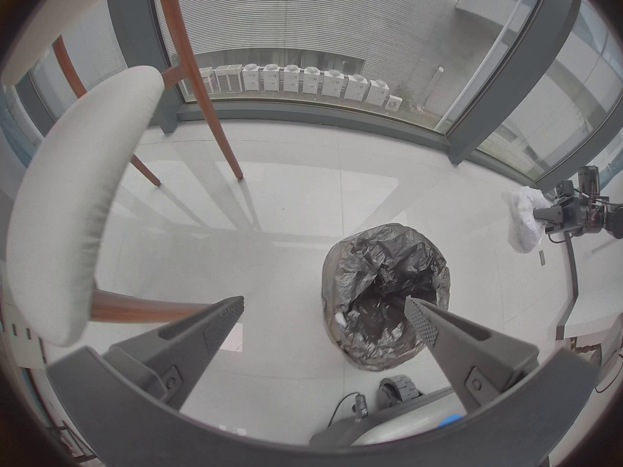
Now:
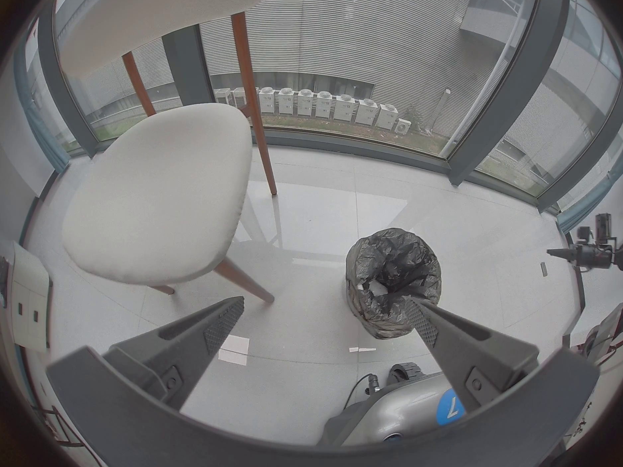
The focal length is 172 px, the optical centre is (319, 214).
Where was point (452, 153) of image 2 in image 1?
[450, 130]
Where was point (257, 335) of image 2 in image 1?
[227, 350]
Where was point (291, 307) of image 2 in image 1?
[262, 318]
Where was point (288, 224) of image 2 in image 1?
[256, 215]
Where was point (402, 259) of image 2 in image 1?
[402, 265]
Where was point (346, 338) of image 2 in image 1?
[329, 351]
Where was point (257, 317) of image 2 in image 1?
hidden
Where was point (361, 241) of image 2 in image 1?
[342, 247]
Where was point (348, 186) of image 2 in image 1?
[332, 164]
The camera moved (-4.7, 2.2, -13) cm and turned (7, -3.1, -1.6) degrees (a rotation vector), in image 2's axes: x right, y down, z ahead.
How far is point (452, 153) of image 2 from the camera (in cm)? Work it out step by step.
Same point in image 1: (450, 130)
Lens distortion: too large to triangulate
Depth by eye ~ 83.3 cm
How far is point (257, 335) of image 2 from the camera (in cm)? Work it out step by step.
Same point in image 1: (227, 350)
Lens distortion: too large to triangulate
Depth by eye ~ 44.7 cm
